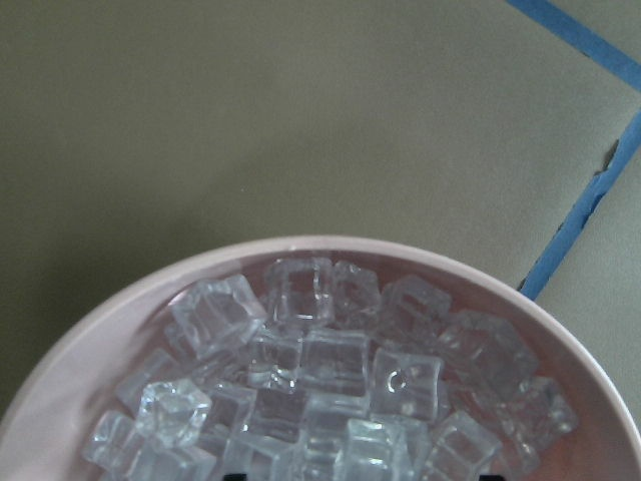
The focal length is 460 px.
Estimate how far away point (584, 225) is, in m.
0.22
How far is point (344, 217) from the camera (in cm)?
22.1
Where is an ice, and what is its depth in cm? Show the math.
Location: (174, 408)
Opposite edges: (156, 447), (186, 378)
Apparent size = sqrt((186 - 156)^2 + (447 - 378)^2) = 75 px
True size ≈ 2.6 cm
Depth = focal length * true size / apparent size = 460 * 2.6 / 75 = 15.9 cm
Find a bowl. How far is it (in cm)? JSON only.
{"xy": [52, 415], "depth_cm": 14.8}
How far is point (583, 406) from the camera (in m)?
0.15
